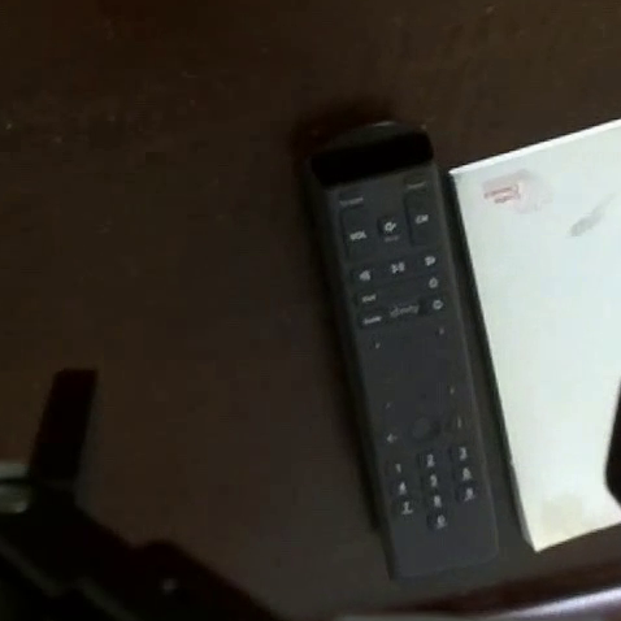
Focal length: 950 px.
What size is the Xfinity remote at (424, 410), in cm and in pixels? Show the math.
True size ≈ 19.2 cm
Edges: (368, 128), (456, 567)
Size in the image = √((456 - 368)² + (567 - 128)²) = 448 px
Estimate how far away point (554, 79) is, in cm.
38.6
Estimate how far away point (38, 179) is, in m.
0.394
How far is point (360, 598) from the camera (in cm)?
47.1
